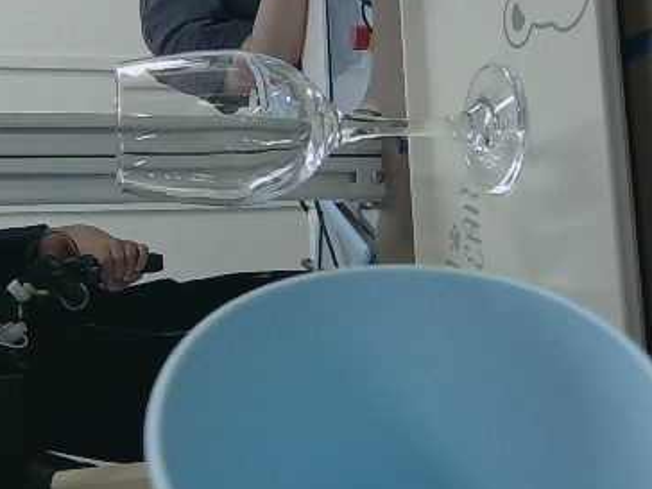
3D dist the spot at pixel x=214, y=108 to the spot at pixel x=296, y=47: 0.951 meters.
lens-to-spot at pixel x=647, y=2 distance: 0.313 meters.
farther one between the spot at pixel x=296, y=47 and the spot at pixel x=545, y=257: The spot at pixel x=296, y=47.
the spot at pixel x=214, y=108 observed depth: 0.375 meters.
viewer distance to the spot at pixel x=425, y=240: 0.526 meters.
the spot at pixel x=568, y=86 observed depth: 0.367 meters.
